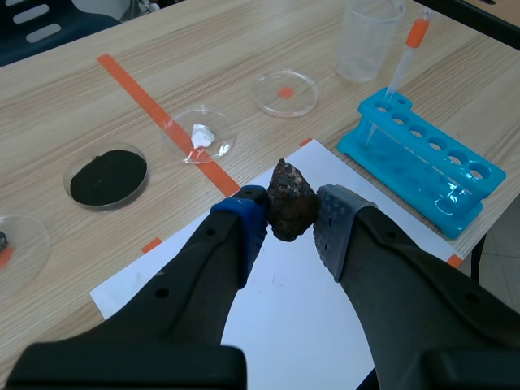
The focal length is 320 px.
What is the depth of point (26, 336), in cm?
26.5
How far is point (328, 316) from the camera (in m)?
0.28
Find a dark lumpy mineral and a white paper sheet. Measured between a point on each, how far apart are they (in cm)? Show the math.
Dark lumpy mineral: at (293, 201), depth ≈ 13.5 cm
White paper sheet: at (293, 322), depth ≈ 27.9 cm
Difference in the image plane ≈ 10.8 cm
Depth difference = 27.9 - 13.5 = 14.4 cm
Straight-line distance = √(difference in the image plane² + depth difference²) = √(10.8² + 14.4²) = 18.0 cm
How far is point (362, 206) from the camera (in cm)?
11.9
